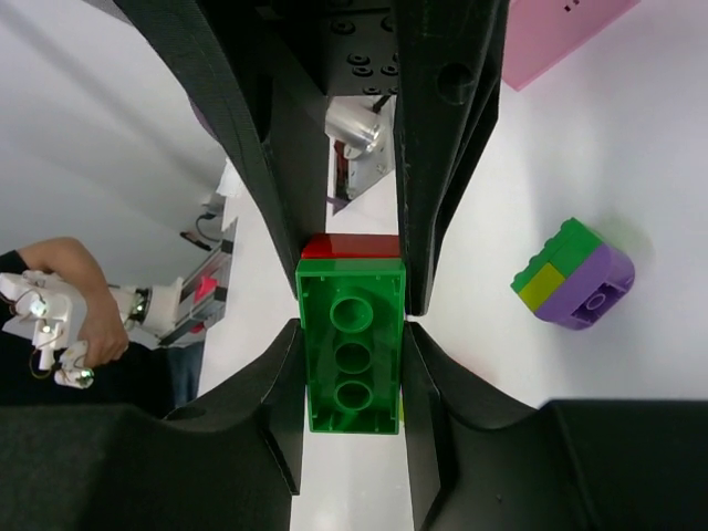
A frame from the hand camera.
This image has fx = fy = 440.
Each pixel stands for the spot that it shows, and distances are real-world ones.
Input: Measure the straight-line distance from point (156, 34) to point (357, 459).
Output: 41.7 cm
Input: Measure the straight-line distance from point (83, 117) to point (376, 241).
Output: 120.9 cm
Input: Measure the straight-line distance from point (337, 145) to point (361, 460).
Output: 41.6 cm
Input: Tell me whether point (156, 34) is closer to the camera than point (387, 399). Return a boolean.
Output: True
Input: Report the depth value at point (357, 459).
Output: 43.5 cm
